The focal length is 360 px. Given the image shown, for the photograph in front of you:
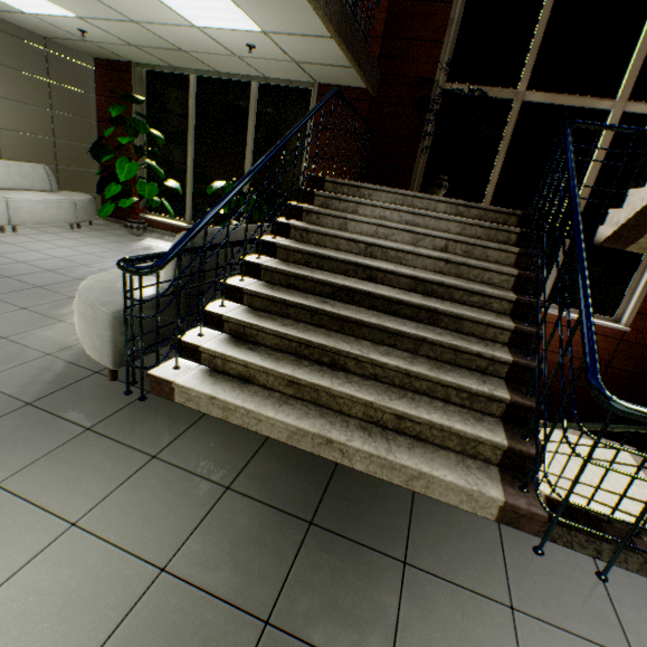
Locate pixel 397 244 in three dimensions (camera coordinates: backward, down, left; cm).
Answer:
(-361, -80, -75)

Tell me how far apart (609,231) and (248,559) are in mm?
4209

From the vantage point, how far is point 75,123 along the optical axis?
7.53 meters

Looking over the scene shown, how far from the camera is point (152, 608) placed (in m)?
1.41

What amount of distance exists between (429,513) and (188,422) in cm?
164

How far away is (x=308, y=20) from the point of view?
3943mm

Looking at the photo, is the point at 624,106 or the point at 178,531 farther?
the point at 624,106

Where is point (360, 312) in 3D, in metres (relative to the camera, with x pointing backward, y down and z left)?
(-3.06, -0.09, -0.32)

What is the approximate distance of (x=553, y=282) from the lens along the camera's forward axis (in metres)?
6.16

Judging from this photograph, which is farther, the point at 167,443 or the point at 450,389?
the point at 450,389

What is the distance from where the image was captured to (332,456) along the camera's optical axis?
2333 mm

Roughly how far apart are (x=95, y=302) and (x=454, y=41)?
6.44 metres

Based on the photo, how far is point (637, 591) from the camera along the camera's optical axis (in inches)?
71.1

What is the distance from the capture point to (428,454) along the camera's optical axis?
7.47 feet

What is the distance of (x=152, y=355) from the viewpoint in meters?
3.20

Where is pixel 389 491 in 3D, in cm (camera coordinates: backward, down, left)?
(-217, 102, -40)

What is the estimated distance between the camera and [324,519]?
1.92 meters

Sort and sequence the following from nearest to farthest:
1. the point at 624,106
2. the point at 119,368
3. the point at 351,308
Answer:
the point at 119,368 < the point at 351,308 < the point at 624,106

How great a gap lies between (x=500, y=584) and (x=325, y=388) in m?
1.41

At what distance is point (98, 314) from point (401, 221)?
304 cm

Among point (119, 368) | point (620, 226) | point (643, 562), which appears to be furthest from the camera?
point (620, 226)

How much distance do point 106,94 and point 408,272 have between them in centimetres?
826

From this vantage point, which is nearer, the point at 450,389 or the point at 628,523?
the point at 628,523
